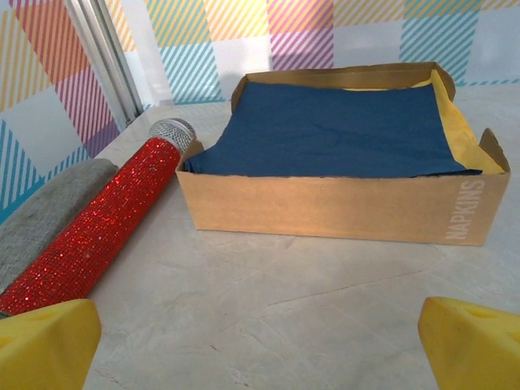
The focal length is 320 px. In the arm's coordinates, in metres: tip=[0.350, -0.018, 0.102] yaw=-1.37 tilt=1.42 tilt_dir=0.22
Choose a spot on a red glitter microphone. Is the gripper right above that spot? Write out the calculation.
Red glitter microphone: at (71, 266)
Where the gripper would land: below the image
Gap right in the image ≈ -0.125 m
Gap up in the image ≈ 0.084 m
Image right, in the arm's axes = (cos(yaw), sin(yaw)) = (cos(-1.37), sin(-1.37)) = (0.199, -0.980)
Image up, in the arm's axes = (-sin(yaw), cos(yaw)) = (0.980, 0.199)
Move = gap right × image right + gap up × image up = -0.125 × (0.199, -0.980) + 0.084 × (0.980, 0.199) = (0.057, 0.139) m
Goal = tip + move = (0.350, -0.018) + (0.057, 0.139) = (0.407, 0.121) m
Distance to move = √(0.057² + 0.139²) = 0.150 m
Lined up (within 0.02 m)? 0.150 ≥ 0.02, so no
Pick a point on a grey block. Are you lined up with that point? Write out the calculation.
Grey block: at (33, 227)
Where the gripper would land: below the image
Gap right in the image ≈ -0.171 m
Gap up in the image ≈ 0.122 m
Image right, in the arm's axes = (cos(yaw), sin(yaw)) = (cos(-1.37), sin(-1.37)) = (0.199, -0.980)
Image up, in the arm's axes = (-sin(yaw), cos(yaw)) = (0.980, 0.199)
Move = gap right × image right + gap up × image up = -0.171 × (0.199, -0.980) + 0.122 × (0.980, 0.199) = (0.086, 0.192) m
Goal = tip + move = (0.350, -0.018) + (0.086, 0.192) = (0.436, 0.174) m
Distance to move = √(0.086² + 0.192²) = 0.210 m
Lined up (within 0.02 m)? 0.210 ≥ 0.02, so no
